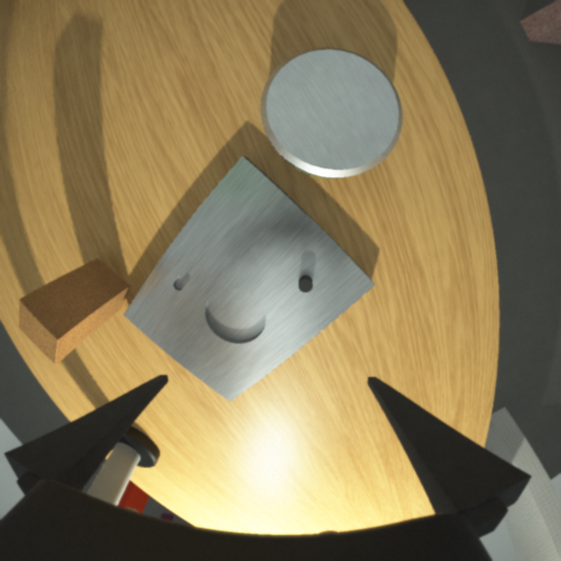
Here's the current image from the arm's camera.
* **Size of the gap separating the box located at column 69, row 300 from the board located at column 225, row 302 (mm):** 8 millimetres
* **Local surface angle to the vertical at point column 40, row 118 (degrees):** 90 degrees
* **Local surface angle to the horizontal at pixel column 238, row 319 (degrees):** 0 degrees
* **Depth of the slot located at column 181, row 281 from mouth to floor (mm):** 4 millimetres
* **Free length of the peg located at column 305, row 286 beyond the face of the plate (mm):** 8 millimetres
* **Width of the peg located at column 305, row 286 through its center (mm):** 10 millimetres
